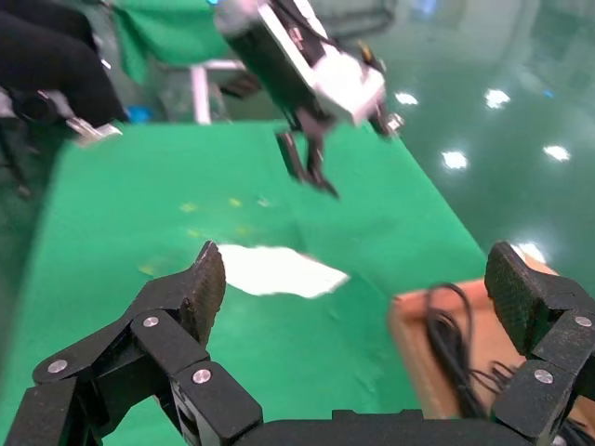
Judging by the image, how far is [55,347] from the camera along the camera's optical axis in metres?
0.441

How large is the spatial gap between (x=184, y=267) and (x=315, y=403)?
241mm

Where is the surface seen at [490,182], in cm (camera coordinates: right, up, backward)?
(95.1, 20.0, -193.1)

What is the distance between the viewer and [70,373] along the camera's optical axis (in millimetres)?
88

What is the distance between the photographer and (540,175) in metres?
2.000

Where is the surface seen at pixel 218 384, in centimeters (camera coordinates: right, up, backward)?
(-1.5, -3.1, -8.0)

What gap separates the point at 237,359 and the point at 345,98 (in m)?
0.291

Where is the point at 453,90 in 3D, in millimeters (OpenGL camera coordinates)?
(1044, 888, -2649)

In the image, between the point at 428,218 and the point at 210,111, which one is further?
the point at 210,111

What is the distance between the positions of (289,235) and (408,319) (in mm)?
207

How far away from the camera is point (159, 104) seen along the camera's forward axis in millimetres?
2351

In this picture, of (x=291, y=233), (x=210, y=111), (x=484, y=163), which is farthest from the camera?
(x=210, y=111)

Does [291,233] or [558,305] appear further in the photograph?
[291,233]

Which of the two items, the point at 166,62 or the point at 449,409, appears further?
the point at 166,62

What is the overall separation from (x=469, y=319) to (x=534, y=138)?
2.233m

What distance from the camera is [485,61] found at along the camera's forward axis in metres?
3.052

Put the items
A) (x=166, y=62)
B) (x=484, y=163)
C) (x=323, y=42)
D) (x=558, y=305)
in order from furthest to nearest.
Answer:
(x=484, y=163), (x=166, y=62), (x=323, y=42), (x=558, y=305)

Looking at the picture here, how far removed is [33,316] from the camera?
468 millimetres

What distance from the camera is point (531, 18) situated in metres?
4.005

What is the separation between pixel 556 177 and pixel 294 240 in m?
1.971

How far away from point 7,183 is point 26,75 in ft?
1.847

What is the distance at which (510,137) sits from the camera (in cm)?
225.9

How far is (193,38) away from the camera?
1640 millimetres
